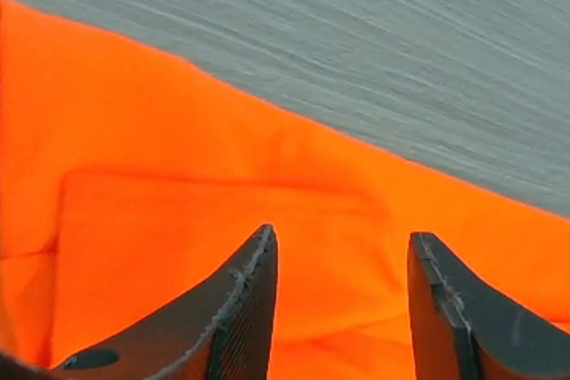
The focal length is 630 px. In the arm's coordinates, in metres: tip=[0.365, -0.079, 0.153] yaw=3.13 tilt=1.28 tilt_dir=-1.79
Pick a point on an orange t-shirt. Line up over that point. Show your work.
Orange t-shirt: pixel (115, 170)
Going straight down, the gripper lands at: (153, 302)
Gap right in the picture ≈ -0.026 m
Gap up in the picture ≈ 0.048 m
Picture right, in the arm's axes = (cos(yaw), sin(yaw)) = (cos(3.13), sin(3.13)) = (-1.000, 0.012)
Picture up, in the arm's axes = (-sin(yaw), cos(yaw)) = (-0.012, -1.000)
Move = gap right · picture right + gap up · picture up = -0.026 · (-1.000, 0.012) + 0.048 · (-0.012, -1.000) = (0.025, -0.048) m
New position = tip + move = (0.365, -0.079) + (0.025, -0.048) = (0.390, -0.127) m
Distance to move = √(0.025² + (-0.048)²) = 0.054 m
Already lined up (within 0.02 m)? 0.054 ≥ 0.02, so no
